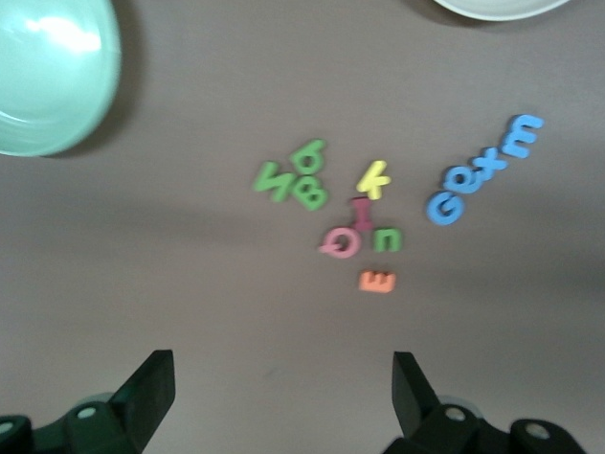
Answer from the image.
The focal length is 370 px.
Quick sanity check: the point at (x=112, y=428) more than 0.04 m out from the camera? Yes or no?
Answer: yes
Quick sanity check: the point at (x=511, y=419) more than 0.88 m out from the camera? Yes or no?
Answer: no
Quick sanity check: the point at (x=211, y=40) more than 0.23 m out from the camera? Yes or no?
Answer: yes
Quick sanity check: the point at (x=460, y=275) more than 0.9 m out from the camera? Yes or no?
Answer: no
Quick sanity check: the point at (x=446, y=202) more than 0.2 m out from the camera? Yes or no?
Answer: yes
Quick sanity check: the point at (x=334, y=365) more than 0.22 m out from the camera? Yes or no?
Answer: yes
